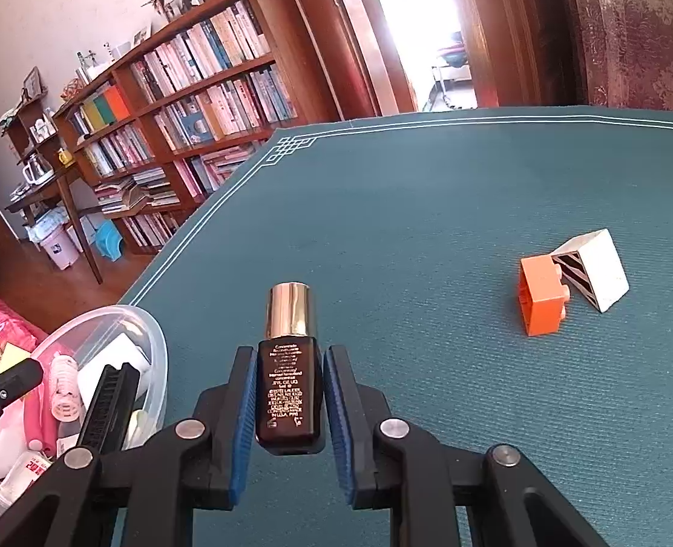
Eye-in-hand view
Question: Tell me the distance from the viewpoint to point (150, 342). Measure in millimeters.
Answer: 240

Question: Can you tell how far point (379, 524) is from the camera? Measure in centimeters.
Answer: 14.1

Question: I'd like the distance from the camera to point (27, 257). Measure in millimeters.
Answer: 3120

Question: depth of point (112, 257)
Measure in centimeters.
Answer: 217.7

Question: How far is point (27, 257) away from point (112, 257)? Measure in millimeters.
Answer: 2163

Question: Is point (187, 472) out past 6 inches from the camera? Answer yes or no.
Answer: no

